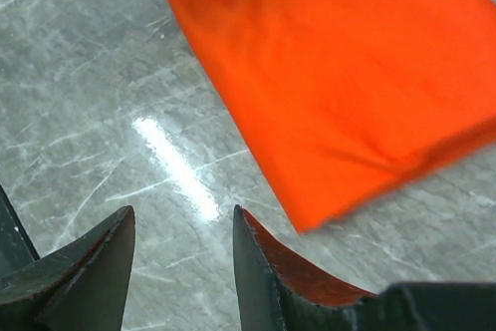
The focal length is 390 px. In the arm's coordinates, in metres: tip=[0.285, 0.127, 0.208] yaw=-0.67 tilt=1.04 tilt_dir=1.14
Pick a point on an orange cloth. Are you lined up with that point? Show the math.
Orange cloth: at (355, 66)
Where the gripper would land if lowered straight down: (279, 217)
Gap right in the image ≈ 0.065 m
Gap up in the image ≈ 0.116 m
Image right, in the arm's axes = (cos(yaw), sin(yaw)) = (cos(-0.67), sin(-0.67)) = (0.784, -0.621)
Image up, in the arm's axes = (-sin(yaw), cos(yaw)) = (0.621, 0.784)
Move = gap right × image right + gap up × image up = 0.065 × (0.784, -0.621) + 0.116 × (0.621, 0.784) = (0.123, 0.051) m
New position = tip + move = (0.285, 0.127) + (0.123, 0.051) = (0.408, 0.178) m
Distance to move = √(0.123² + 0.051²) = 0.133 m
Lined up (within 0.02 m)? 0.133 ≥ 0.02, so no
